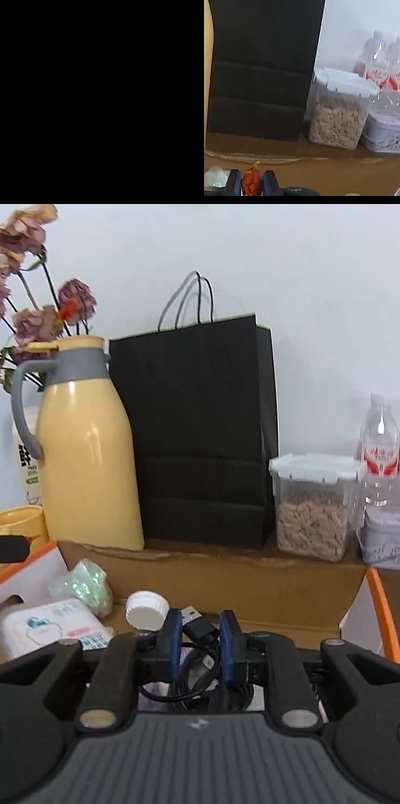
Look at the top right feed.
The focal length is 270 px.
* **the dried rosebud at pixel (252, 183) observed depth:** 13.2 centimetres
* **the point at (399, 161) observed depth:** 34.6 centimetres
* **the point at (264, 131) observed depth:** 48.3 centimetres
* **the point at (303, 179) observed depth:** 31.3 centimetres
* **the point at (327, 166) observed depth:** 31.6 centimetres
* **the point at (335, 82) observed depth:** 46.0 centimetres
